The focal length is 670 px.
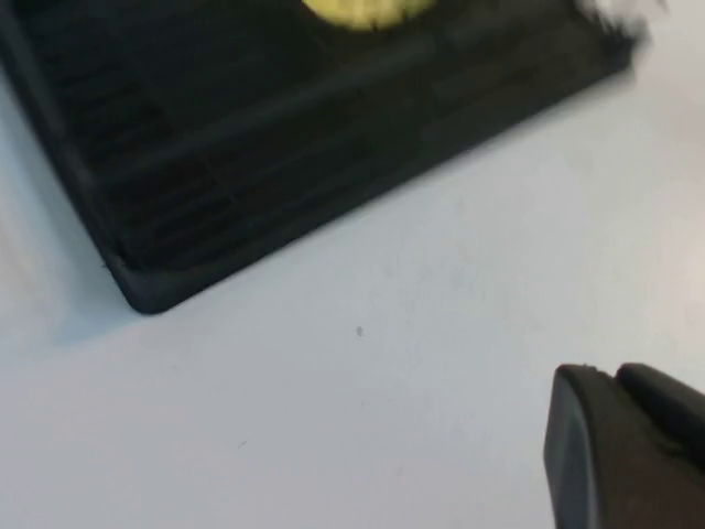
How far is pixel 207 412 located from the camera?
0.381 metres

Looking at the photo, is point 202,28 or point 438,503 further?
point 202,28

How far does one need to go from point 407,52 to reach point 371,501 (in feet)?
1.059

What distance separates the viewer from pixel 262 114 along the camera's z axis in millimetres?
471

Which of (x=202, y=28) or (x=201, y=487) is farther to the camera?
(x=202, y=28)

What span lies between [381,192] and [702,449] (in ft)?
1.255

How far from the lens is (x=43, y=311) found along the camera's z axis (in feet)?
1.358

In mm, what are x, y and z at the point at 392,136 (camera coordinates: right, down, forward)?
(33, -96, 465)

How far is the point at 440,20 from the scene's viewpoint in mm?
519

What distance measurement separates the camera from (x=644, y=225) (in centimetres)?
43.9

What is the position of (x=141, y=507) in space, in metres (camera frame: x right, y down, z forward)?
(-0.108, 0.124, 0.356)

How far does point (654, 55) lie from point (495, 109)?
14.9 cm

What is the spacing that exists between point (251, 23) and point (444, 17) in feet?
0.493

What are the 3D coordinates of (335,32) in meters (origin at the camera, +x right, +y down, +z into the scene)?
(-0.008, -0.184, 0.512)

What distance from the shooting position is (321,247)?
1.437 ft

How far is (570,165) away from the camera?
0.468m

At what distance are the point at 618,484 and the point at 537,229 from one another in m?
0.379

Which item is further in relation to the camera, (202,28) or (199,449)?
(202,28)

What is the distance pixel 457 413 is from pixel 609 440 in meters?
0.297

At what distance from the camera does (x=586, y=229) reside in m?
0.439

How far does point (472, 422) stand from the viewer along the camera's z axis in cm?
37.4
